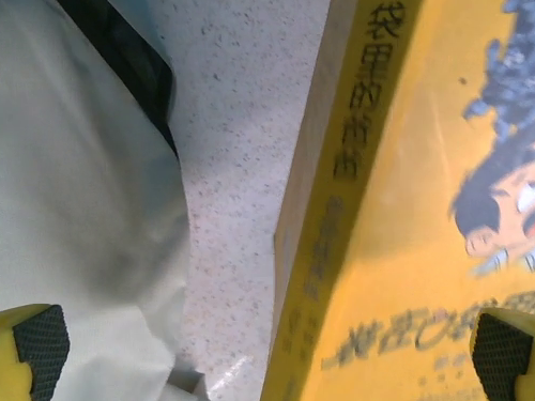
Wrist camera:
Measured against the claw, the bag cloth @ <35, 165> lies left.
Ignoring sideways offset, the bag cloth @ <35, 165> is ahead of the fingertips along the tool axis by 0.070 m.
